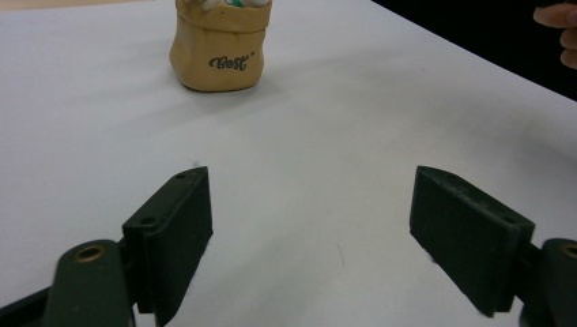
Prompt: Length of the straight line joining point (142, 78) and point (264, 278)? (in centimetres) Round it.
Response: 21

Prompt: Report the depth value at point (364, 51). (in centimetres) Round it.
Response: 40

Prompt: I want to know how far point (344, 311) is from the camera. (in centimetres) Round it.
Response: 16

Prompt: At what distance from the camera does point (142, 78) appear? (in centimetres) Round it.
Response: 26

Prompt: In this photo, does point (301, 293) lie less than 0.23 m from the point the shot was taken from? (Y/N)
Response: Y.

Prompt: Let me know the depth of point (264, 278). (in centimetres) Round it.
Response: 16

